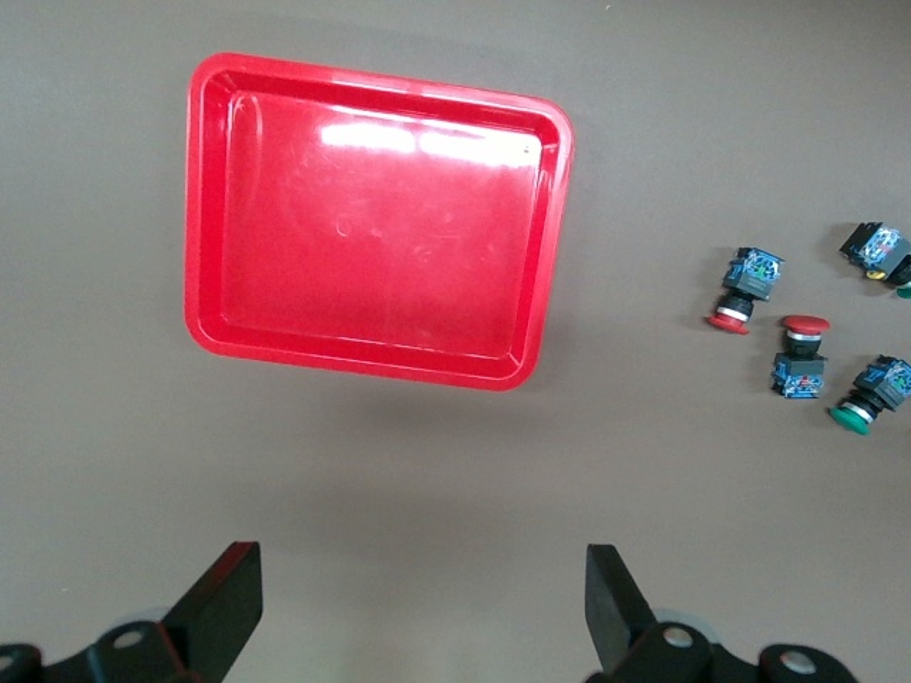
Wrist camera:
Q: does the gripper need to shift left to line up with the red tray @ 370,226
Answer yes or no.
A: Yes
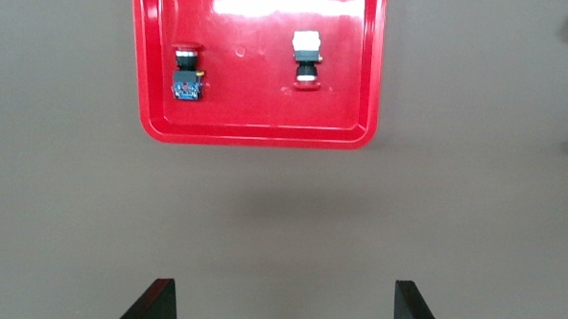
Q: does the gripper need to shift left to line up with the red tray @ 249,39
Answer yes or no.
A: Yes
